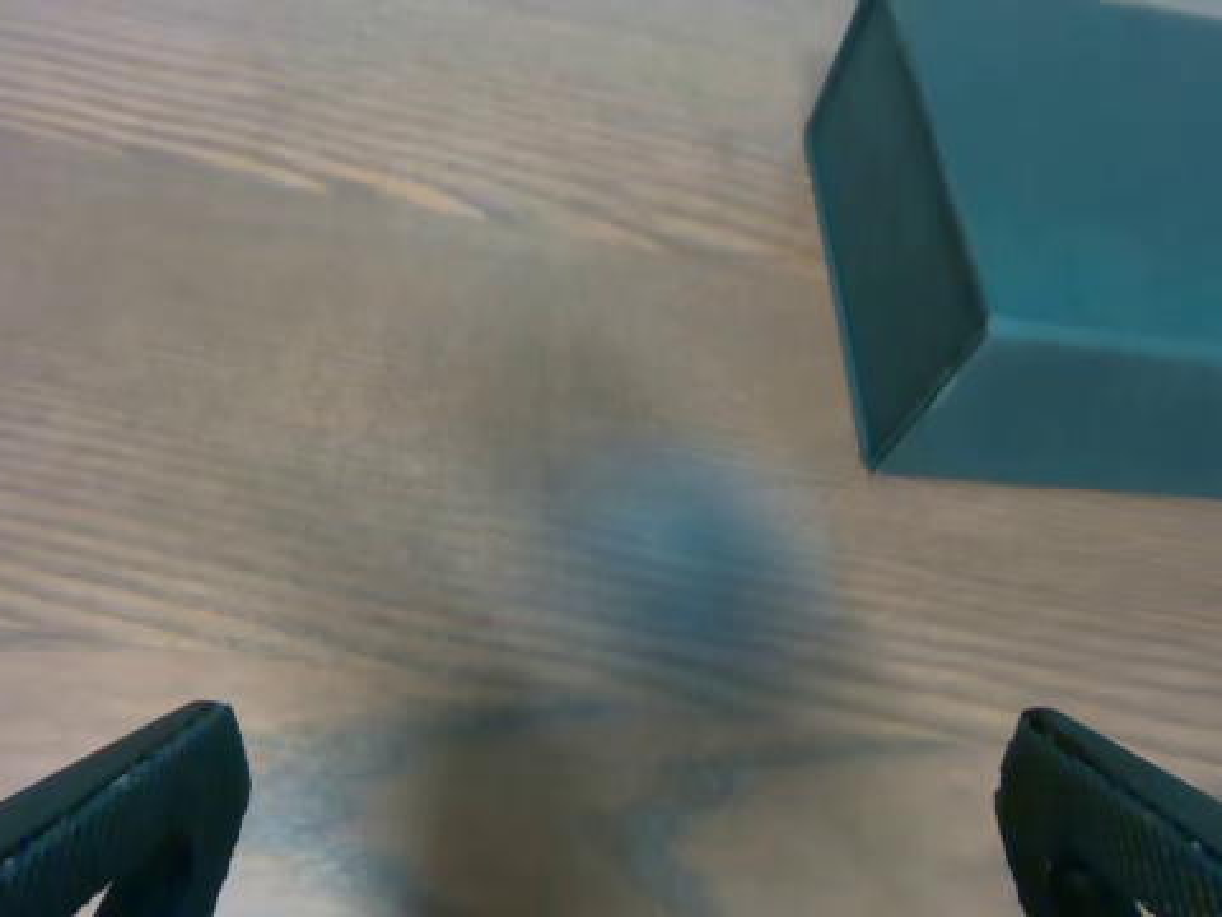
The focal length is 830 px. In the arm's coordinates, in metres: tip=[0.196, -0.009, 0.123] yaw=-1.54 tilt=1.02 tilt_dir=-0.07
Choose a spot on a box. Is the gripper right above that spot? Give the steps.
Box: pixel (1123, 177)
Going straight down, the gripper lands at: (519, 871)
Error right in the image ≈ 0.173 m
Error up in the image ≈ 0.197 m
Image right, in the arm's axes = (cos(yaw), sin(yaw)) = (cos(-1.54), sin(-1.54)) = (0.031, -1.000)
Image up, in the arm's axes = (-sin(yaw), cos(yaw)) = (1.000, 0.031)
Move = error right · image right + error up · image up = 0.173 · (0.031, -1.000) + 0.197 · (1.000, 0.031) = (0.202, -0.167) m
Target = tip + move = (0.196, -0.009) + (0.202, -0.167) = (0.398, -0.176) m
Distance to move = √(0.202² + (-0.167)²) = 0.262 m
Lined up (within 0.02 m)? 0.262 ≥ 0.02, so no
